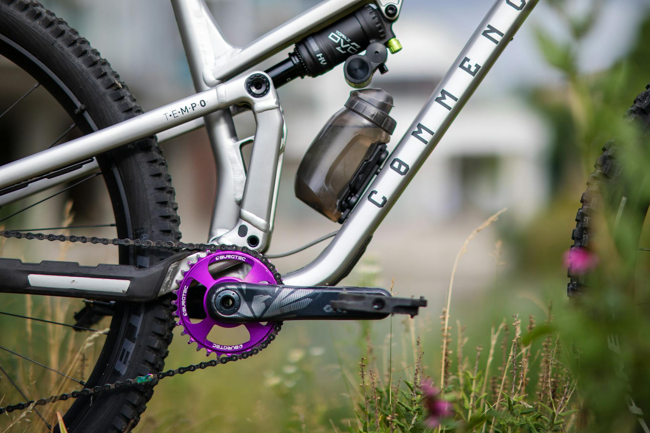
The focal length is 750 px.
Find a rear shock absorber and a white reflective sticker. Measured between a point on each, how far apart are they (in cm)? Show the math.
Rear shock absorber: at (336, 46), depth ≈ 86.0 cm
White reflective sticker: at (79, 283), depth ≈ 80.2 cm
Offset across the image ≈ 38.6 cm
Depth offset = 86.0 - 80.2 = 5.8 cm
Total distance = √(offset across the image² + depth offset²) = √(38.6² + 5.8²) = 39.0 cm
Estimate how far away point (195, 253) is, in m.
0.83
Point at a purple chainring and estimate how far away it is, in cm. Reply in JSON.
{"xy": [209, 322], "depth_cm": 83.8}
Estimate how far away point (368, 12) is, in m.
0.86
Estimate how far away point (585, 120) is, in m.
0.44
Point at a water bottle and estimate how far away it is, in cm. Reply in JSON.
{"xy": [346, 154], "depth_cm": 88.2}
